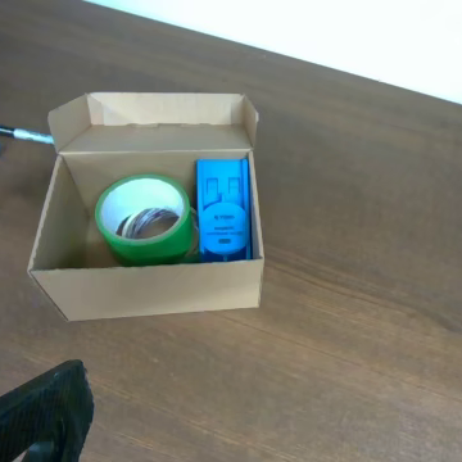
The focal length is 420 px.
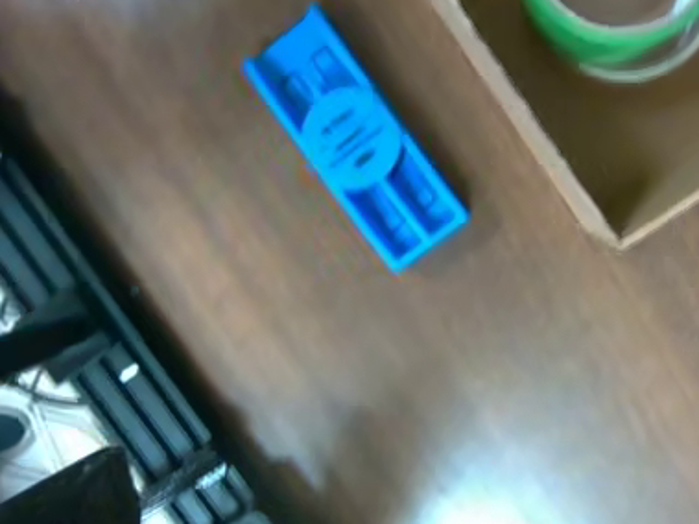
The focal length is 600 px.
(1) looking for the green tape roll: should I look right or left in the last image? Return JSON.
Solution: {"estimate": "right"}
